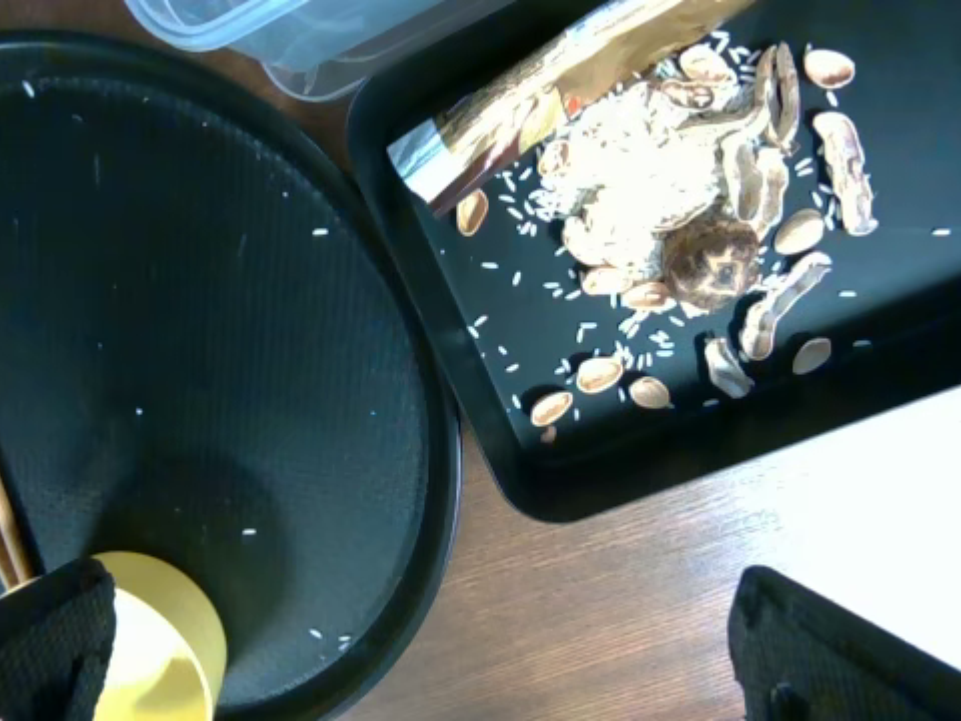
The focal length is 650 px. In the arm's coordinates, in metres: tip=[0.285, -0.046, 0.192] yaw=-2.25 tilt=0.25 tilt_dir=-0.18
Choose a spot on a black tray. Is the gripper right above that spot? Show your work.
Black tray: pixel (213, 399)
Going straight down, the gripper lands at: (476, 349)
Error right in the picture ≈ -0.124 m
Error up in the picture ≈ -0.029 m
Picture right, in the arm's axes = (cos(yaw), sin(yaw)) = (cos(-2.25), sin(-2.25)) = (-0.628, -0.778)
Picture up, in the arm's axes = (-sin(yaw), cos(yaw)) = (0.778, -0.628)
Move = error right × picture right + error up × picture up = -0.124 × (-0.628, -0.778) + (-0.029) × (0.778, -0.628) = (0.055, 0.115) m
New position = tip + move = (0.285, -0.046) + (0.055, 0.115) = (0.340, 0.069) m
Length of the move = √(0.055² + 0.115²) = 0.127 m
Lined up (within 0.02 m)? 0.127 ≥ 0.02, so no
